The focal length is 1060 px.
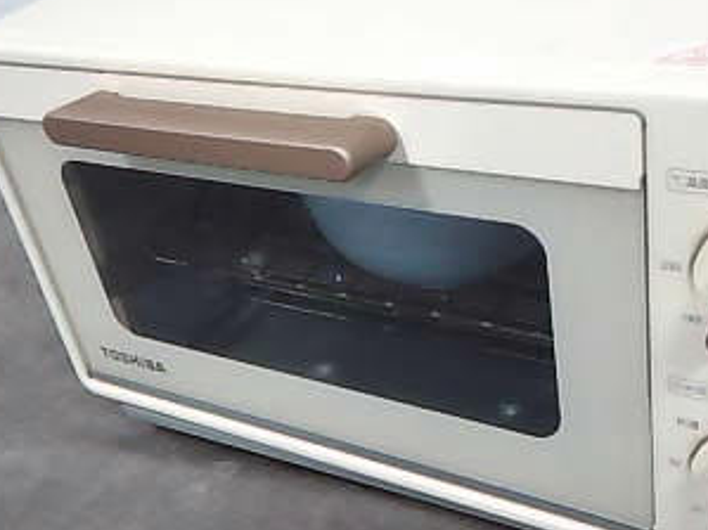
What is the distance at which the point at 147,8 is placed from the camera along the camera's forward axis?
0.440m

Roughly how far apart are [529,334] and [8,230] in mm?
530

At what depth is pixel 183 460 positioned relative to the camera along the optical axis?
1.684 feet

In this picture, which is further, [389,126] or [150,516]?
[150,516]

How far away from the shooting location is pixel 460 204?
1.115 ft

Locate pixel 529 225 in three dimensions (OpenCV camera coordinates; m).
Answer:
(0.054, -0.012, 0.331)

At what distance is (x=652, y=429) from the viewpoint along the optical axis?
34.1 cm

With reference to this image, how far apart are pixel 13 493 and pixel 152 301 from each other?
12.5cm

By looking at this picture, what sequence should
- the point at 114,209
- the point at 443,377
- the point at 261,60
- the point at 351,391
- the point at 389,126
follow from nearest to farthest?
the point at 389,126, the point at 261,60, the point at 443,377, the point at 351,391, the point at 114,209

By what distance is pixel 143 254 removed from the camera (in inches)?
18.69

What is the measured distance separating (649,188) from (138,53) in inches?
7.56

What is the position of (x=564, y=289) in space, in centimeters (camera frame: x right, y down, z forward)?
(6.6, 0.8, 33.7)

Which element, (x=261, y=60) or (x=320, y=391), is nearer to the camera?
(x=261, y=60)

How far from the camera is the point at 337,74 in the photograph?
0.342 m

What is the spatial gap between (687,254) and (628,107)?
0.045m

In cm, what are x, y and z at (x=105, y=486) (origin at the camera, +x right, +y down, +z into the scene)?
(-11.9, 10.6, 50.5)

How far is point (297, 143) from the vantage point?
1.092 ft

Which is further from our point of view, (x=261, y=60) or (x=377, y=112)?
(x=261, y=60)

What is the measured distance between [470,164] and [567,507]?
0.461 feet

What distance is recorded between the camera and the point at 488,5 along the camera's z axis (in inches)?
14.52

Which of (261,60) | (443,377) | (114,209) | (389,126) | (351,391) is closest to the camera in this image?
(389,126)

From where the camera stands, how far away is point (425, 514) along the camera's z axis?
0.451 meters
